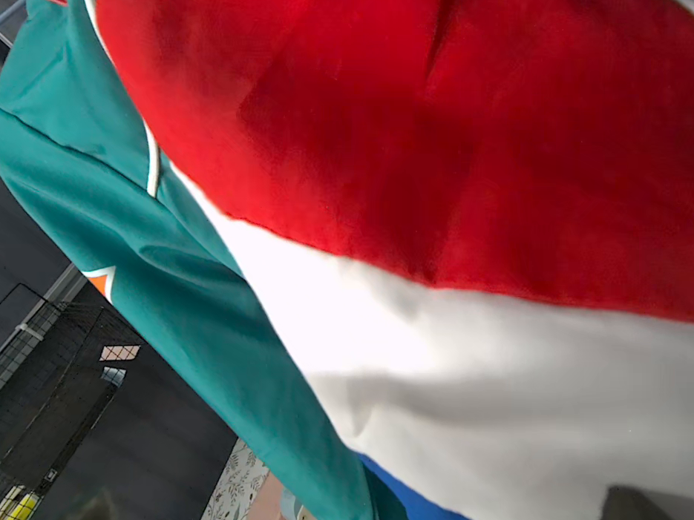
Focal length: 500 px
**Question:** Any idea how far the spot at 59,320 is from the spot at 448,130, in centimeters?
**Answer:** The distance is about 80 cm.

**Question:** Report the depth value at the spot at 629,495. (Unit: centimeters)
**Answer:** The camera is 9 cm from the spot at 629,495.

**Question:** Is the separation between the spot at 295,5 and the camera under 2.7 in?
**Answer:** No.

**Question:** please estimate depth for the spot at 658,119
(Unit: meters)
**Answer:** Its depth is about 0.10 m.

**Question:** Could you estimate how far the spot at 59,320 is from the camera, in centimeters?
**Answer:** 77 cm.

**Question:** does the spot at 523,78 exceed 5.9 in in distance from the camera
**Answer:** No.

